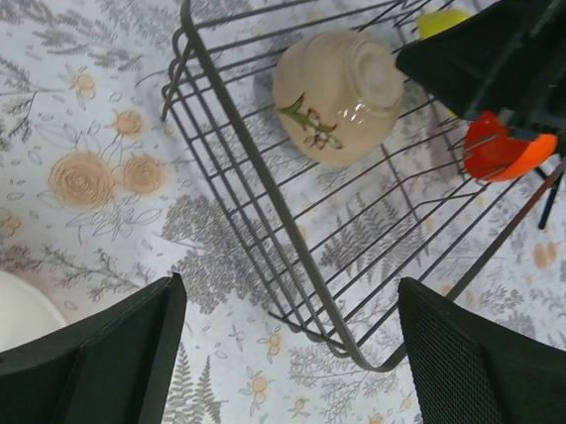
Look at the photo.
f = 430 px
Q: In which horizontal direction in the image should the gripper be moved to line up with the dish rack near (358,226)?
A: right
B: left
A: A
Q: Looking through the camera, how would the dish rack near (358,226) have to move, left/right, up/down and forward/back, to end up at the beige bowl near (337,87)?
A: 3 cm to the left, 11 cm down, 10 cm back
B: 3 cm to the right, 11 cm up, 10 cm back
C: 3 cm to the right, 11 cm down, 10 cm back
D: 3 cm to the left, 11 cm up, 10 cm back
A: D
